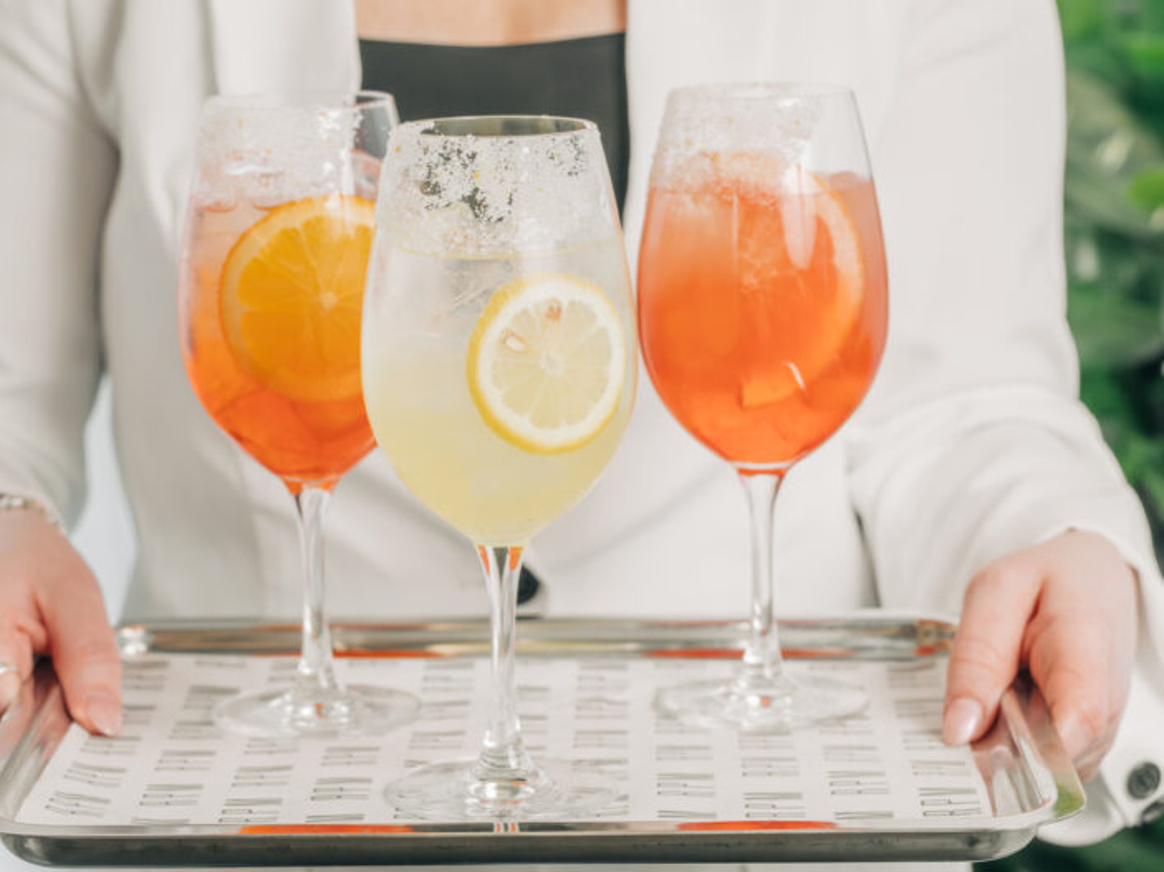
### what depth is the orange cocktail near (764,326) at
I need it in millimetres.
Roughly 865 mm.

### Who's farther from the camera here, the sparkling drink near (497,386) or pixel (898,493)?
Pixel (898,493) is the farther one.

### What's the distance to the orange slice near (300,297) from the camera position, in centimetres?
I'd say 85.2 cm.

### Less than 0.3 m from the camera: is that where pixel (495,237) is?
Nope.

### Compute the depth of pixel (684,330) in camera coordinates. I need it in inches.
Around 34.2 in.

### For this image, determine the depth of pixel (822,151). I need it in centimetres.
About 86.5 cm from the camera.

